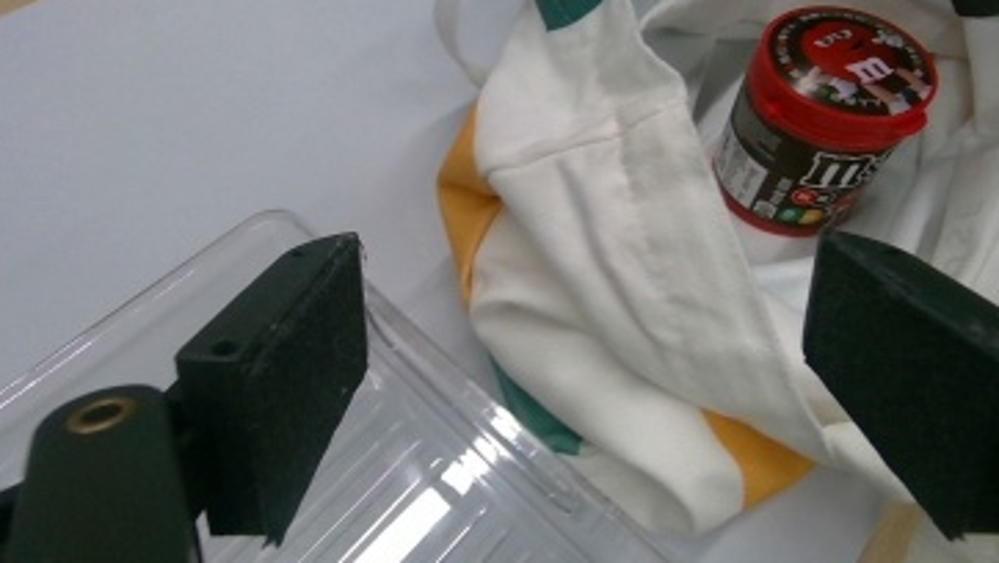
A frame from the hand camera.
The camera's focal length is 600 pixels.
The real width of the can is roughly 5.6 centimeters.
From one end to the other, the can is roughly 9.3 centimeters.
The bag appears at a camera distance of 17.8 centimeters.
